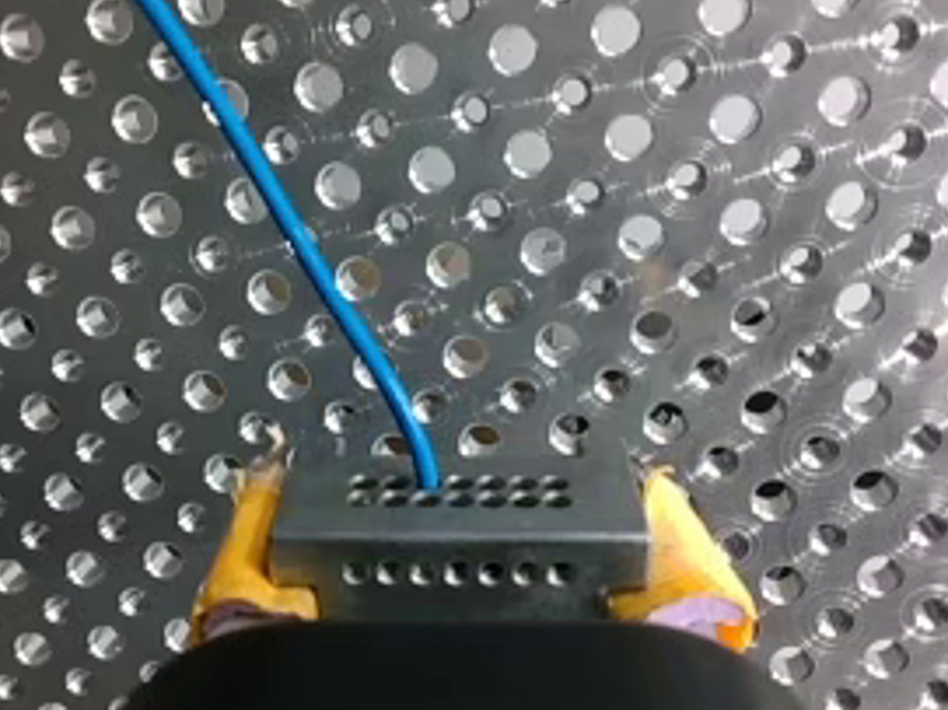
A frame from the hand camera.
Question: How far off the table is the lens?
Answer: 21.6 cm.

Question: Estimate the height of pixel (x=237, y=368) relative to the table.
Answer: 0.0 cm.

